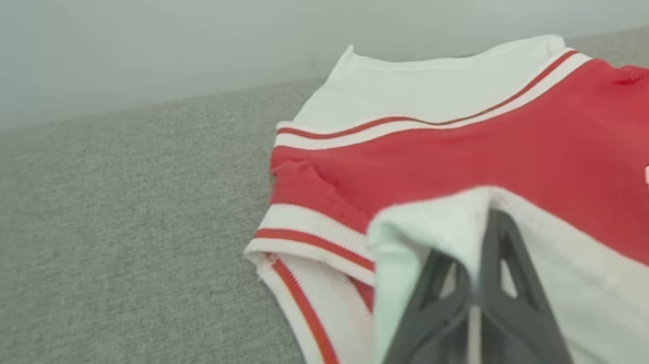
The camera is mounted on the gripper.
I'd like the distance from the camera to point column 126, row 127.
29 cm

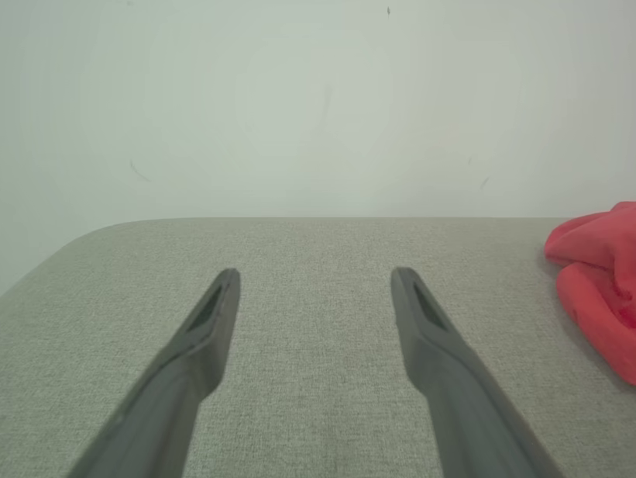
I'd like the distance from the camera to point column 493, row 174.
63 cm

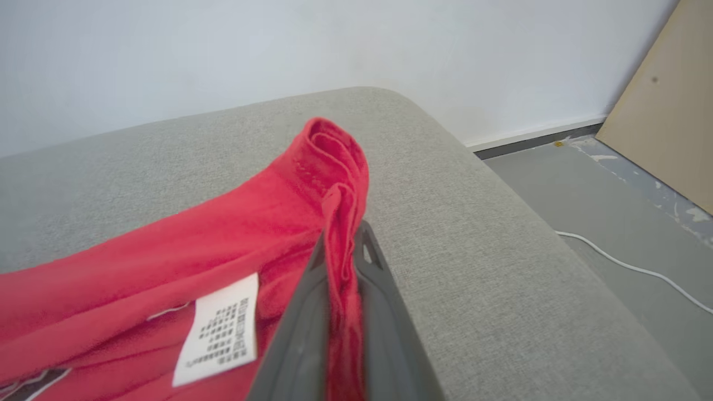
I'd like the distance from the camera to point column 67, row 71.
36 cm

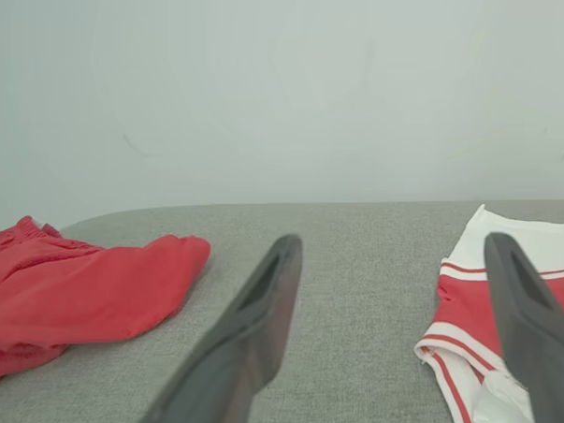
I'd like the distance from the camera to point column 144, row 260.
34 cm

